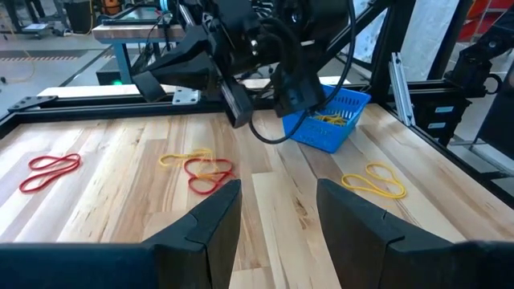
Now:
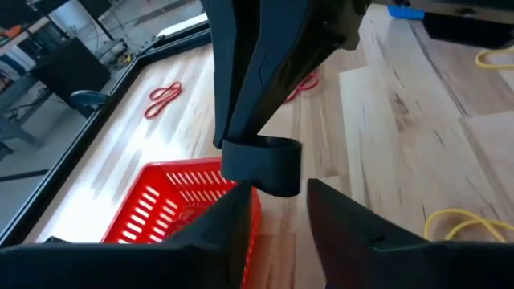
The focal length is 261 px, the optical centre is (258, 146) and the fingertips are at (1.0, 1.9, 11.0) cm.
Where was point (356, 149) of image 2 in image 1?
[274, 243]
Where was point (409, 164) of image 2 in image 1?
[313, 257]
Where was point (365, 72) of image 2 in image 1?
[271, 176]
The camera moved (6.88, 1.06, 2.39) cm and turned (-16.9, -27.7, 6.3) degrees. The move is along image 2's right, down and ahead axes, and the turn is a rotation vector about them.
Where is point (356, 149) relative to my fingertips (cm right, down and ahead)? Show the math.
In image 1: (274, 243)
Lens distortion: small
Corrected for the turn = (274, 243) rotated by (16.9, 27.7, -6.3) degrees = (419, 159)
Shift in x = 419 - 356 = 63 px
Pixels from centre = 419 - 258 = 161 px
Depth = (focal length × move right - pixels from centre × move ahead) / shift = (261 × 6.88 - 161 × 2.39) / 63 = (1795.68 - 384.79) / 63 = 1410.89 / 63 = 22.4 cm
Right of the camera = (x - centre x) × depth / focal length = (356 - 258) × 22.4 / 261 = 8.4 cm
Down from the camera = (y - centre y) × depth / focal length = (149 - 146) × 22.4 / 261 = 0.3 cm
From the fingertips = (right, down, depth) - fingertips = (8.4, 0.3, 22.4) - (1.0, 1.9, 11.0) = (7.4, -1.6, 11.4) cm
Is that point where the fingertips would close? no
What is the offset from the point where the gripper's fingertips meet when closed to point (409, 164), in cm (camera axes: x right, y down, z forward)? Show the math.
In image 1: (313, 257)
Lens distortion: small
Corrected for the turn = (313, 257) rotated by (16.9, 27.7, -6.3) degrees = (473, 174)
Shift in x = 473 - 409 = 64 px
Pixels from centre = 473 - 258 = 215 px
Depth = (focal length × move right - pixels from centre × move ahead) / shift = (261 × 6.88 - 215 × 2.39) / 64 = (1795.68 - 513.85) / 64 = 1281.83 / 64 = 20.0 cm
Right of the camera = (x - centre x) × depth / focal length = (409 - 258) × 20.0 / 261 = 11.6 cm
Down from the camera = (y - centre y) × depth / focal length = (164 - 146) × 20.0 / 261 = 1.4 cm
From the fingertips = (right, down, depth) - fingertips = (11.6, 1.4, 20.0) - (1.0, 1.9, 11.0) = (10.6, -0.5, 9.0) cm
Is that point where the fingertips would close? no
